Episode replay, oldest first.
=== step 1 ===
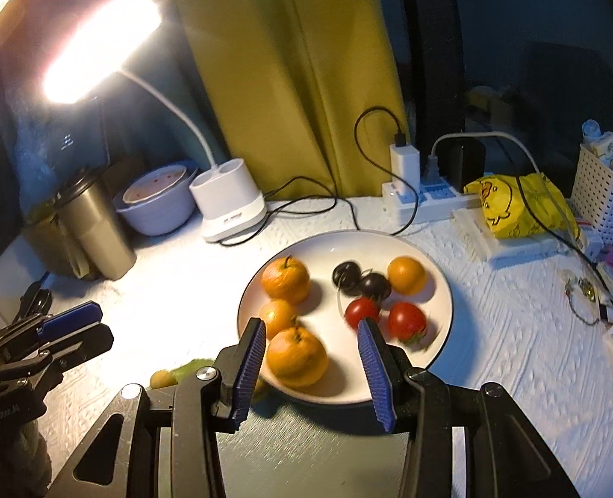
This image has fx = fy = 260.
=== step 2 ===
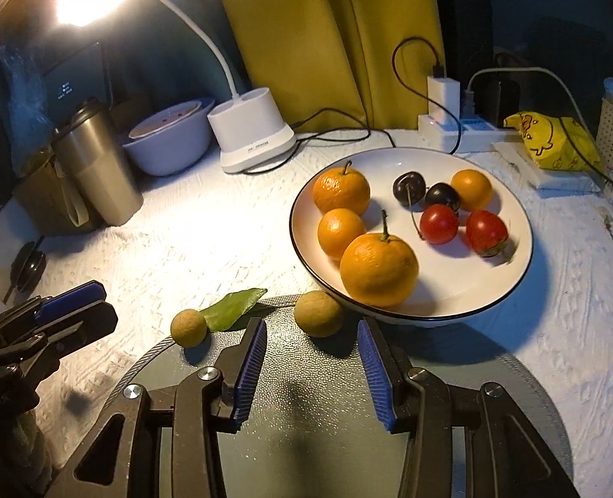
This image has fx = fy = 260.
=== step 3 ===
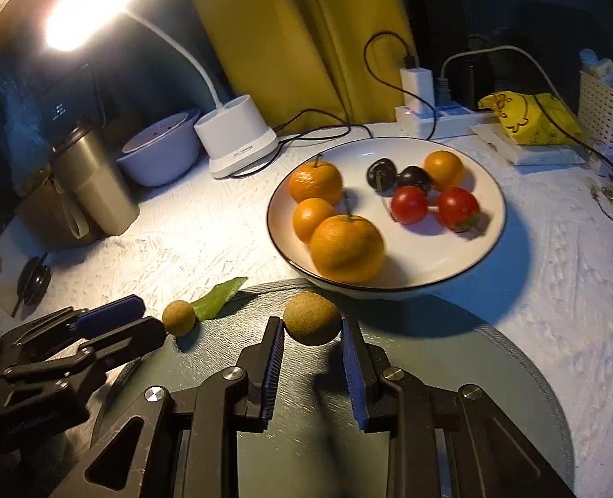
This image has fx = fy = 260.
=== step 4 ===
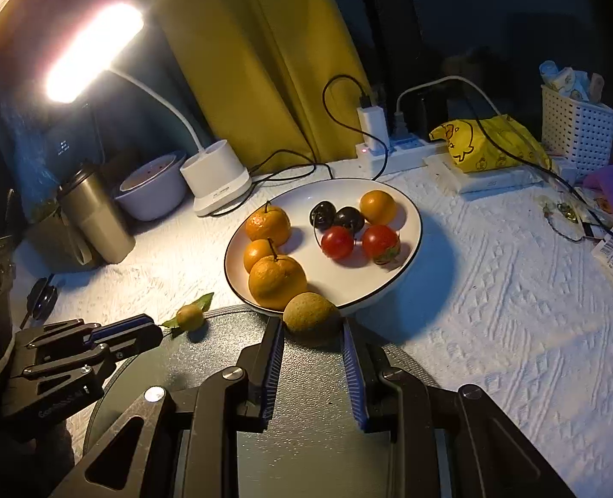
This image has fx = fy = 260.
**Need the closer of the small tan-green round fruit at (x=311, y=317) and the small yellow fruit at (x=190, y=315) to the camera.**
the small tan-green round fruit

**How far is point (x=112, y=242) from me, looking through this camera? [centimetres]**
approx. 33.4 cm

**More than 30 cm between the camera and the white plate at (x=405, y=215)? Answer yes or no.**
no

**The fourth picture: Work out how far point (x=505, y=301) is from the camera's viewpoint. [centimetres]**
approx. 15.1 cm

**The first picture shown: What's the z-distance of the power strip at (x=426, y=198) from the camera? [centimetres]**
approx. 30.0 cm

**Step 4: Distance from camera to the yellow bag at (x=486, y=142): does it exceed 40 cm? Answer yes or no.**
no

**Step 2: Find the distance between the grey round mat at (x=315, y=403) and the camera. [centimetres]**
approx. 12.0 cm

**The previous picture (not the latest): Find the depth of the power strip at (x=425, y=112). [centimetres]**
approx. 26.9 cm

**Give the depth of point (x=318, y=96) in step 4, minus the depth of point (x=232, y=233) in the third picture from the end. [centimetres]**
9.9 cm

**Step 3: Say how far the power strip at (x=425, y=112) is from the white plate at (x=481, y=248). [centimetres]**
approx. 22.1 cm

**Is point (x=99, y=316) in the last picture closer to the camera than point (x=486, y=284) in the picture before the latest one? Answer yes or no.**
no

